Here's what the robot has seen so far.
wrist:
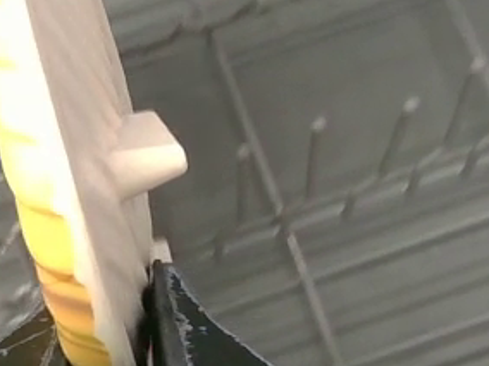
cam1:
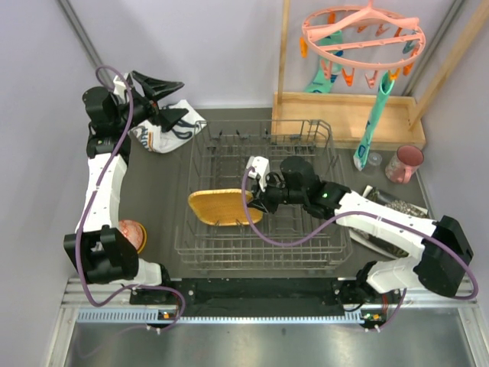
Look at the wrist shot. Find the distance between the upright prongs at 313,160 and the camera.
339 millimetres
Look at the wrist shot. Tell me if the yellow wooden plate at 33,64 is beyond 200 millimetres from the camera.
Nope
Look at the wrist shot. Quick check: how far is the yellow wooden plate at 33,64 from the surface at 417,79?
300 millimetres
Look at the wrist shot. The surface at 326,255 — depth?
329 millimetres
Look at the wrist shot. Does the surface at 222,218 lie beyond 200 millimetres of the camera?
Yep
